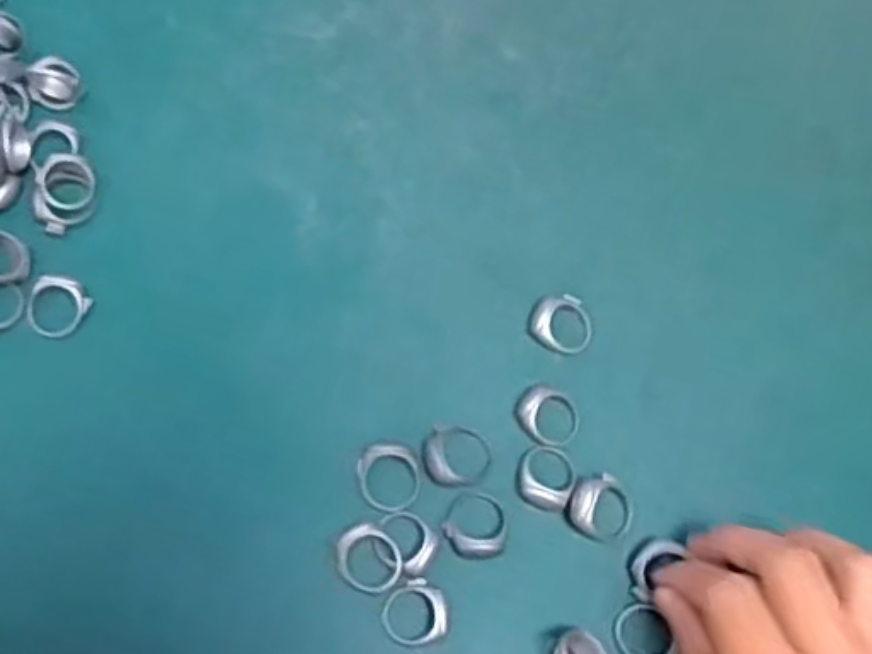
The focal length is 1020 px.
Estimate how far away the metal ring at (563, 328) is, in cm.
39.0
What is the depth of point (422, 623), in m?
0.351
